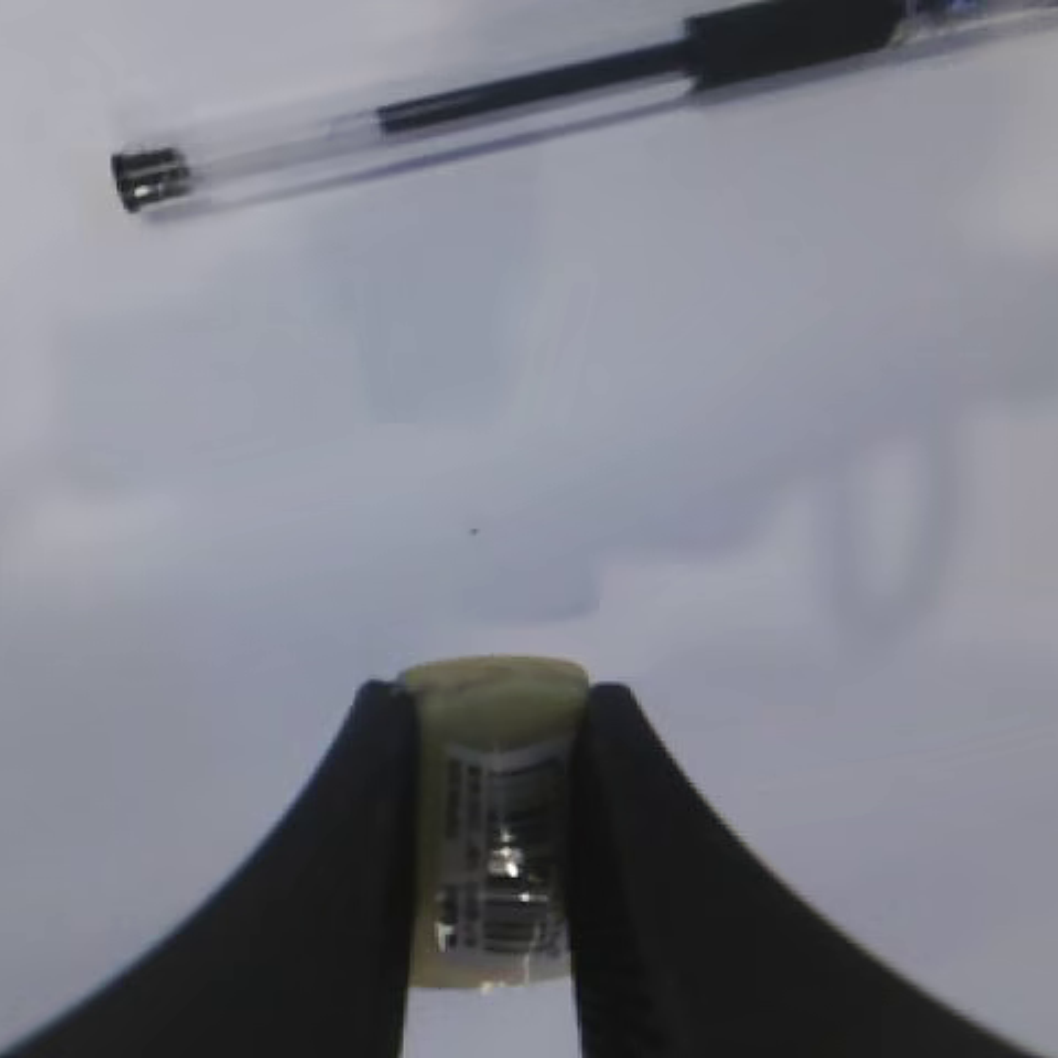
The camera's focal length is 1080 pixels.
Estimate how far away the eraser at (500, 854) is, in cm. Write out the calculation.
Actual span ≈ 3.2 cm
Edge pixels: (494, 658), (505, 986)
Span in pixels = √((505 − 494)² + (986 − 658)²) = 328 px
Distance = focal length × actual span / span in pixels = 1080 × 3.2 / 328 = 10.5 cm
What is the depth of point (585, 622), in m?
0.182
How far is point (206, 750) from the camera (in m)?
0.176
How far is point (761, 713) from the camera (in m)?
0.191
